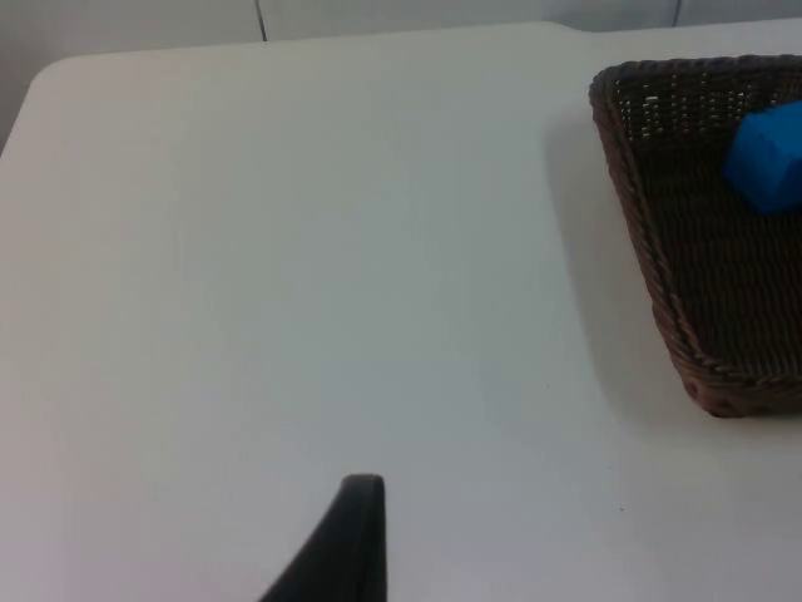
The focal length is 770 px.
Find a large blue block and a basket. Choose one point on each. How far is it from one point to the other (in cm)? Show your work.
Large blue block: at (767, 156), depth ~ 52.4 cm
Basket: at (652, 264), depth ~ 44.9 cm
Offset across the image ~ 12.7 cm
Depth offset = 52.4 - 44.9 = 7.5 cm
Straight-line distance = sqrt(offset across the image**2 + depth offset**2) = sqrt(12.7**2 + 7.5**2) = 14.7 cm
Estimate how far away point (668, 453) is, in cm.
44.2
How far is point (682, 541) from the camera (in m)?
0.409
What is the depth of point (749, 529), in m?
0.412
